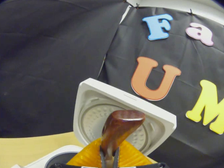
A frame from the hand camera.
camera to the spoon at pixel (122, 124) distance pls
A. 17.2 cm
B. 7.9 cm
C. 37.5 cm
B. 7.9 cm
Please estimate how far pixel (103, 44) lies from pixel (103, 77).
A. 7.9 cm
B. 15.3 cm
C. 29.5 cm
C. 29.5 cm
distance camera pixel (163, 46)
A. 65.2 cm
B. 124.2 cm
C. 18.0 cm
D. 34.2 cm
A. 65.2 cm
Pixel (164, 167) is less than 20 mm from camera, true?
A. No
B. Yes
A. No
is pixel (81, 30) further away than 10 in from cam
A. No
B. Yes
B. Yes
